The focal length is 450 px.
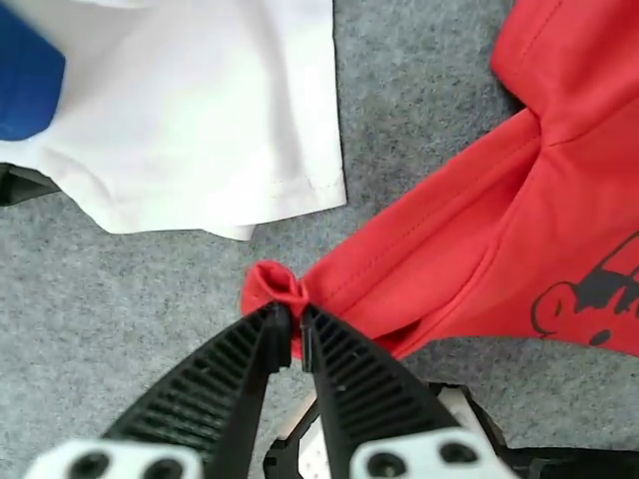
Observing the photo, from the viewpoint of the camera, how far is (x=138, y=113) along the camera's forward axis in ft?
0.531

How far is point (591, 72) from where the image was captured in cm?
16.3

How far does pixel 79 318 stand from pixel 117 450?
18.4 centimetres

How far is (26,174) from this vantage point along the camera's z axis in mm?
196

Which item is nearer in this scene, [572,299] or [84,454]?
[84,454]

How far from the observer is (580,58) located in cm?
16.3

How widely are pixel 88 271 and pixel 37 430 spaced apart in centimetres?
11.3

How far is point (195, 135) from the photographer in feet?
0.573

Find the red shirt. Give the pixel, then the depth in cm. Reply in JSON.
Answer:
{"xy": [469, 230], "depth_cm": 18.3}

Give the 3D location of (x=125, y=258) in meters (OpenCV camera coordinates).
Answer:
(-0.090, 0.011, 0.224)

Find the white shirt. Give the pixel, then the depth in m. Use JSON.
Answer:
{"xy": [200, 110], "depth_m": 0.173}

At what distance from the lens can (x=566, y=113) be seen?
167 millimetres

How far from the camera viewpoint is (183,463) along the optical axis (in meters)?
0.073

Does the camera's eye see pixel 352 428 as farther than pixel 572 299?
No

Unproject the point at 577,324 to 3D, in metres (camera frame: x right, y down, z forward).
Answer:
(0.125, 0.041, 0.212)

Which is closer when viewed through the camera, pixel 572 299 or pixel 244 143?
pixel 244 143

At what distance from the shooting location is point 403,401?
9.1 cm

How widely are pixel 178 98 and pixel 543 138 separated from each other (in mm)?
138

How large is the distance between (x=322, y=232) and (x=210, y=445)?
143 millimetres
